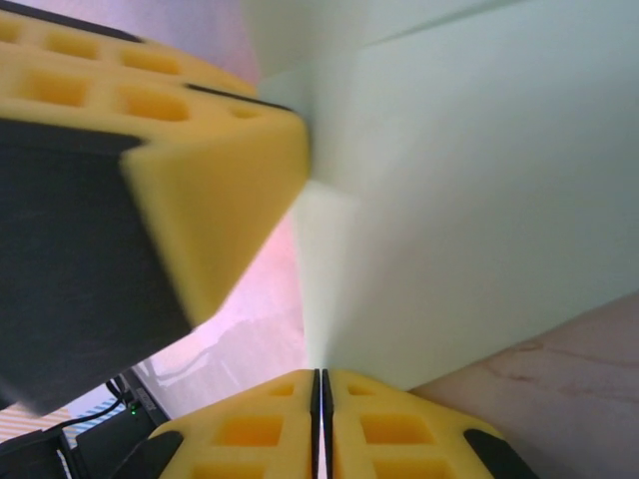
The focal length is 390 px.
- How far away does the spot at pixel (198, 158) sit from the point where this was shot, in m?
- about 0.051m
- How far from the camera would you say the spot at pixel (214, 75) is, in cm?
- about 7.5cm
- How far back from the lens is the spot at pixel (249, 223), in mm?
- about 67mm
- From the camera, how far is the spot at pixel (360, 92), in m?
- about 0.065m
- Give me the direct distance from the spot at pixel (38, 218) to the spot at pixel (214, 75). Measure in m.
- about 0.045m
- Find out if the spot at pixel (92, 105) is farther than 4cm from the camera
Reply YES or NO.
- YES
